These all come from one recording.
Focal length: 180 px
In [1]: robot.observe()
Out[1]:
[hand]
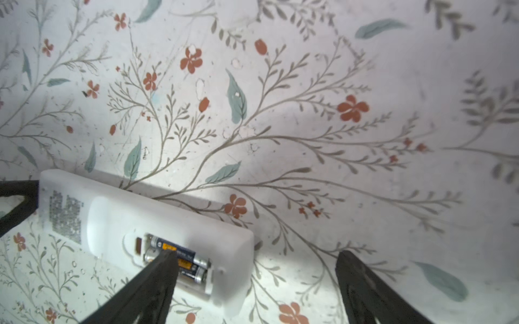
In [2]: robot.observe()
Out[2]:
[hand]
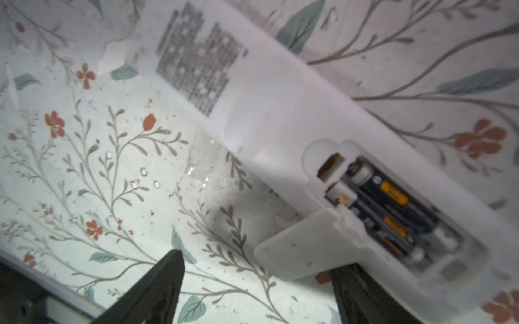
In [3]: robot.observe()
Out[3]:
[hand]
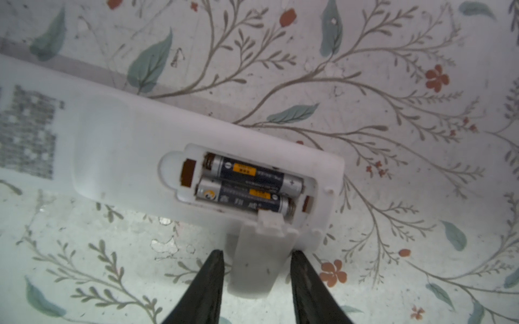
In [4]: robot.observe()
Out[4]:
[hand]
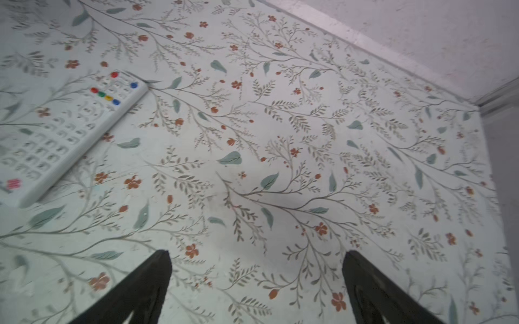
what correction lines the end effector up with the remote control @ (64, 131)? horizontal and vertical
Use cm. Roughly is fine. left: 22 centimetres; up: 2 centimetres
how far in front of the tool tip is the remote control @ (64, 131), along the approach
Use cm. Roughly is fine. 14 centimetres
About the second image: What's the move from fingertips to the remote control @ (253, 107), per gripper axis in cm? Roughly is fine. left: 0 centimetres; up: 7 centimetres; forward: 1 centimetre
